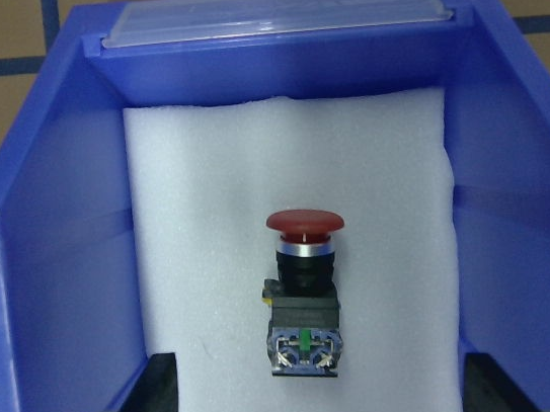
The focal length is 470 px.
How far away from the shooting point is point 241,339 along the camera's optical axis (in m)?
0.264

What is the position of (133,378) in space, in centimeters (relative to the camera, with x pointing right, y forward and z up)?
(-7.3, 25.1, -8.9)

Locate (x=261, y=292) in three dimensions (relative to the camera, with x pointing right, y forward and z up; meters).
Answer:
(-0.007, 0.260, -0.047)

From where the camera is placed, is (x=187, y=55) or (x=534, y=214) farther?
(x=187, y=55)

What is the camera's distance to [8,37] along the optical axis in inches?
11.49

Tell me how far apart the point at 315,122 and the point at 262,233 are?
0.066m

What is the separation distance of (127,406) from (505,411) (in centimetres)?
9.1

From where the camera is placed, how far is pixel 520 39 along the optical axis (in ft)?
0.607

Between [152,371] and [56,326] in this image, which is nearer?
[152,371]

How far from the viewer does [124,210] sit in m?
0.253

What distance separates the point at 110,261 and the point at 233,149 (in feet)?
0.275

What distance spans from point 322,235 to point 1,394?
0.143m

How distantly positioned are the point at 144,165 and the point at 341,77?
115 mm

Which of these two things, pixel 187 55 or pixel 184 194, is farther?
pixel 184 194

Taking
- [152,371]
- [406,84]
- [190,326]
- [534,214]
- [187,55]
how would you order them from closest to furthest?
[152,371] → [534,214] → [187,55] → [406,84] → [190,326]

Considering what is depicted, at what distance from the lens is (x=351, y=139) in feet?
0.820

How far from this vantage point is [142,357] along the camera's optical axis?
0.265m

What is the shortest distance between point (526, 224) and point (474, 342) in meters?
0.083

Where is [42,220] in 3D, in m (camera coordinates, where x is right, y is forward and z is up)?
(-0.087, 0.181, -0.005)

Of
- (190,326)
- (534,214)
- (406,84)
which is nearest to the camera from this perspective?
(534,214)

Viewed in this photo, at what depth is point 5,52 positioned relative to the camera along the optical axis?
0.293 meters

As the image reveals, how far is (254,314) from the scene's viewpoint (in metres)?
0.262

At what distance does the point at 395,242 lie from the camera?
0.253 metres
